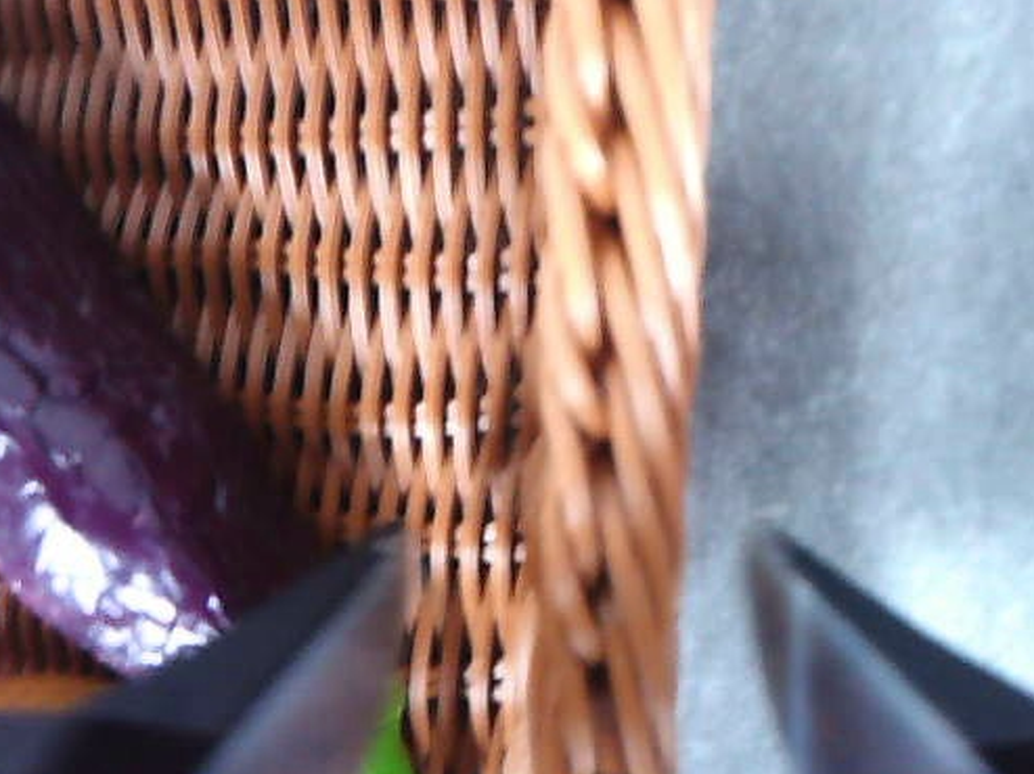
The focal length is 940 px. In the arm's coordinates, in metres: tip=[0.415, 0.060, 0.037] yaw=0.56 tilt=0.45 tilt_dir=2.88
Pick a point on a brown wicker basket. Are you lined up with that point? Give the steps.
Brown wicker basket: pixel (375, 105)
Spot straight below the gripper: (593, 541)
Error right in the picture ≈ -0.038 m
Error up in the picture ≈ 0.064 m
Picture right, in the arm's axes = (cos(yaw), sin(yaw)) = (cos(0.56), sin(0.56)) = (0.847, 0.531)
Picture up, in the arm's axes = (-sin(yaw), cos(yaw)) = (-0.531, 0.847)
Move = error right · picture right + error up · picture up = -0.038 · (0.847, 0.531) + 0.064 · (-0.531, 0.847) = (-0.066, 0.034) m
Target = tip + move = (0.415, 0.060) + (-0.066, 0.034) = (0.349, 0.094) m
Length of the move = √((-0.066)² + 0.034²) = 0.074 m
Lined up (within 0.02 m)? 0.074 ≥ 0.02, so no
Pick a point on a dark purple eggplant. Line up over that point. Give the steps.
Dark purple eggplant: pixel (86, 457)
Spot straight below the gripper: (593, 541)
Error right in the picture ≈ -0.059 m
Error up in the picture ≈ 0.013 m
Picture right, in the arm's axes = (cos(yaw), sin(yaw)) = (cos(0.56), sin(0.56)) = (0.847, 0.531)
Picture up, in the arm's axes = (-sin(yaw), cos(yaw)) = (-0.531, 0.847)
Move = error right · picture right + error up · picture up = -0.059 · (0.847, 0.531) + 0.013 · (-0.531, 0.847) = (-0.057, -0.020) m
Target = tip + move = (0.415, 0.060) + (-0.057, -0.020) = (0.358, 0.040) m
Length of the move = √((-0.057)² + (-0.020)²) = 0.060 m
Lined up before moving (within 0.02 m)? 0.060 ≥ 0.02, so no
